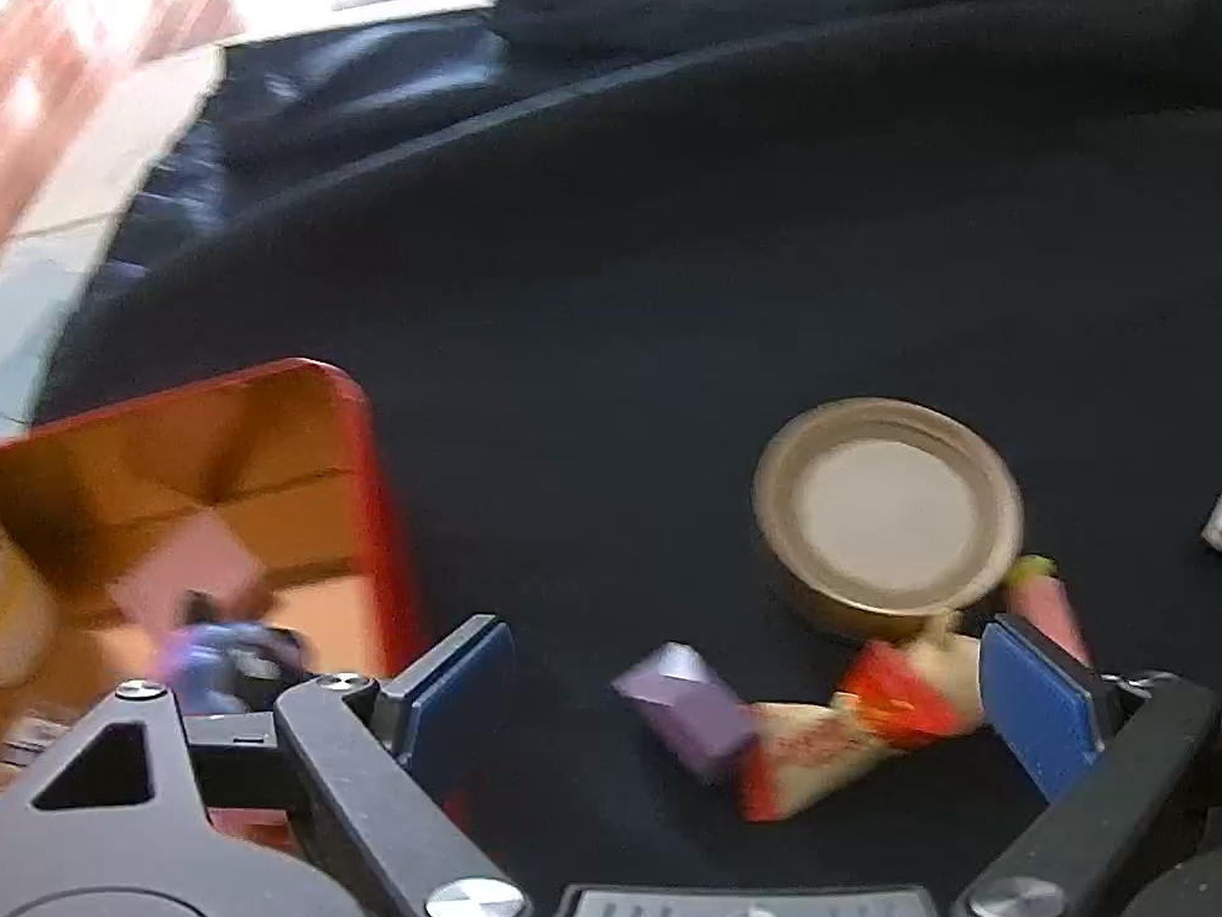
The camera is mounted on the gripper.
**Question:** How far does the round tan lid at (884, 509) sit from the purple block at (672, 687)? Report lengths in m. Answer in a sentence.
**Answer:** The distance from the purple block at (672, 687) to the round tan lid at (884, 509) is 0.083 meters.

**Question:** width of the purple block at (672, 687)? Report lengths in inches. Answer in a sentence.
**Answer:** In reality, the purple block at (672, 687) is 0.9 inches wide.

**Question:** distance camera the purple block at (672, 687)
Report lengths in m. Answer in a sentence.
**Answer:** The purple block at (672, 687) has a depth from the camera of 0.239 meters.

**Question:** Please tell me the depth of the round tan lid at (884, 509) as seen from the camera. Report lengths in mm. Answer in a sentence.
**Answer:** Relative to the camera, the round tan lid at (884, 509) sits at a depth of 273 millimeters.

